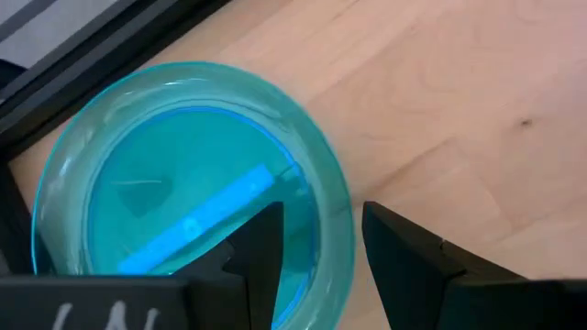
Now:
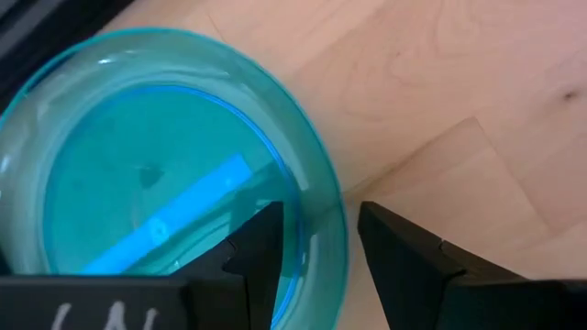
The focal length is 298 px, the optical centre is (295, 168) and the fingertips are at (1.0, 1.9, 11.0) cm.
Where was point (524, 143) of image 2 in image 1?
[490, 160]
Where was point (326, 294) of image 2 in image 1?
[333, 290]
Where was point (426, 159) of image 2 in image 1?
[418, 170]
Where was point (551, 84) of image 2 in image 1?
[512, 113]
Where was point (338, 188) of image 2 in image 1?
[348, 193]
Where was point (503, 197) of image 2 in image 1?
[476, 202]
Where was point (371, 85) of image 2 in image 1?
[373, 112]
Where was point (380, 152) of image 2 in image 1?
[381, 164]
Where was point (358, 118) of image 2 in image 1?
[363, 137]
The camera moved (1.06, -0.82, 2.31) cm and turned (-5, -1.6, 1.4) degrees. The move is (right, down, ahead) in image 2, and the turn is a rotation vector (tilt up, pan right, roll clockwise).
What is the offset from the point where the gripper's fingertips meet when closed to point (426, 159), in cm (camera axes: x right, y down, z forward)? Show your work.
Match in image 1: (418, 170)
Lens distortion: small
With the camera's turn undone = (418, 170) rotated by (5, 1.6, -1.4) degrees = (428, 141)
Parallax in y = 141 - 159 = -18 px
Pixels from centre = 141 - 168 = -27 px
Depth = (focal length * move down - pixels from centre * move ahead) / parallax = (298 * (-0.82) - (-27) * 2.31) / (-18) = (-244.36 - (-62.37)) / (-18) = -181.99 / (-18) = 10.1 cm
Right of the camera = (x - centre x) * depth / focal length = (426 - 295) * 10.1 / 298 = 4.4 cm
Down from the camera = (y - centre y) * depth / focal length = (159 - 168) * 10.1 / 298 = -0.3 cm
Offset = (right, down, depth) - fingertips = (4.4, -0.3, 10.1) - (1.0, 1.9, 11.0) = (3.4, -2.2, -0.9) cm
Is that point where the fingertips would close? no
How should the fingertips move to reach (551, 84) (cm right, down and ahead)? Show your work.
Match in image 1: (512, 113)
Lens distortion: small
With the camera's turn undone = (512, 113) rotated by (5, 1.6, -1.4) degrees = (528, 78)
Parallax in x = 528 - 551 = -23 px
Pixels from centre = 528 - 295 = 233 px
Depth = (focal length * move right - pixels from centre * move ahead) / parallax = (298 * 1.06 - 233 * 2.31) / (-23) = (315.88 - 538.23) / (-23) = -222.35 / (-23) = 9.7 cm
Right of the camera = (x - centre x) * depth / focal length = (551 - 295) * 9.7 / 298 = 8.3 cm
Down from the camera = (y - centre y) * depth / focal length = (84 - 168) * 9.7 / 298 = -2.7 cm
Offset = (right, down, depth) - fingertips = (8.3, -2.7, 9.7) - (1.0, 1.9, 11.0) = (7.3, -4.6, -1.3) cm
Is that point where the fingertips would close? no
